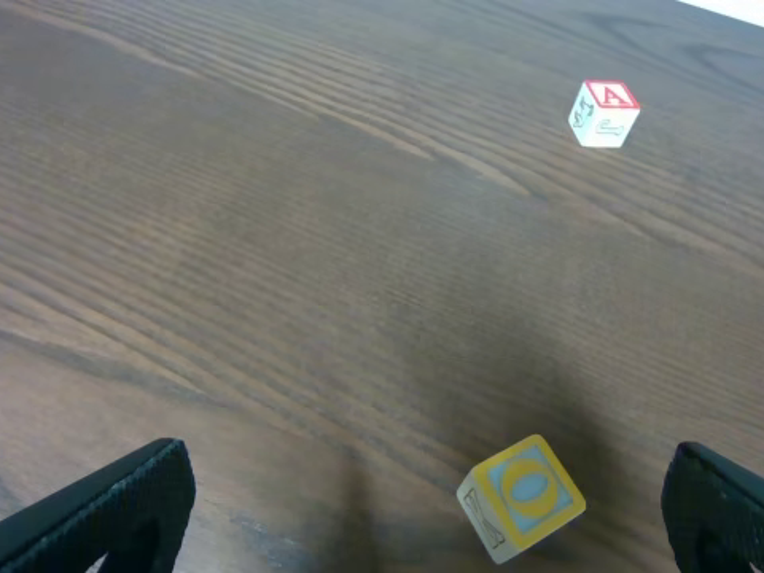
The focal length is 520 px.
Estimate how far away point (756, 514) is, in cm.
7.0
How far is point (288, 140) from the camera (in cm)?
30.3
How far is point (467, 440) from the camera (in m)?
0.212
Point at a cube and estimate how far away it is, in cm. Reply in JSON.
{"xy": [521, 498], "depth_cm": 17.0}
